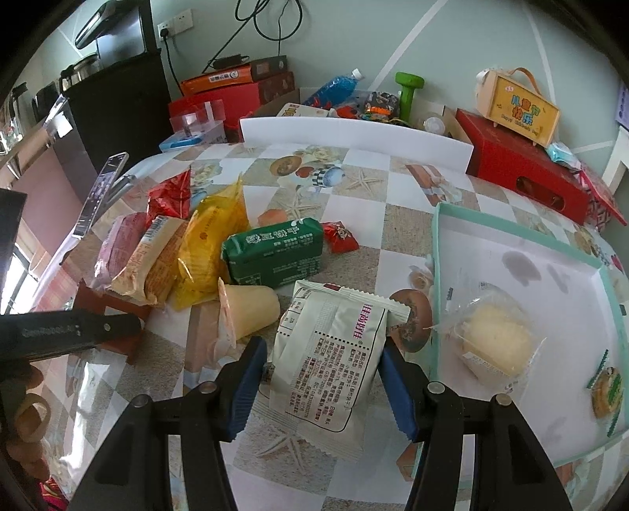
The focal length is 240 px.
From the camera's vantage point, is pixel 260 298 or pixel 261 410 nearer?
pixel 261 410

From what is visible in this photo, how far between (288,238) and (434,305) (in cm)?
11.5

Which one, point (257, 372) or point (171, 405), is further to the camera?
point (257, 372)

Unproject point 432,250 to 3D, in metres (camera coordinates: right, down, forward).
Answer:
(0.107, -0.025, 0.210)

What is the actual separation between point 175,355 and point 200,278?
65mm

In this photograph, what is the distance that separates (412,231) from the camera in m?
0.225

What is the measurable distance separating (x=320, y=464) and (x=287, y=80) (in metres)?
0.754

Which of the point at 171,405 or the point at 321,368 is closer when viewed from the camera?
the point at 171,405

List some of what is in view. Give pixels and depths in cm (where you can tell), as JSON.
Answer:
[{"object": "flat white printed sachet", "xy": [333, 361], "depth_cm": 10.3}, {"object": "mint-rimmed white tray", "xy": [436, 251], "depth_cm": 18.0}, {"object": "checked tablecloth", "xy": [397, 227], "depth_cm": 22.8}, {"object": "clear-wrapped pale yellow cake", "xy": [495, 342]}]

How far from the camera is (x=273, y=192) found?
26.4cm

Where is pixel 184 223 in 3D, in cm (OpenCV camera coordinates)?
(-12.5, -5.0, 19.7)

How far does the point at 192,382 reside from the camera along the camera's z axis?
146mm

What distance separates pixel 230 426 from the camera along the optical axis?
64 mm

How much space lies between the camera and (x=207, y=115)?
0.459 meters

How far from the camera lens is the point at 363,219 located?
23.4cm

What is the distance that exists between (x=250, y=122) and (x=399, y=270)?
37.2 cm

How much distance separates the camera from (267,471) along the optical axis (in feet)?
0.364

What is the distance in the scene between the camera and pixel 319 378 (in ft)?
0.328
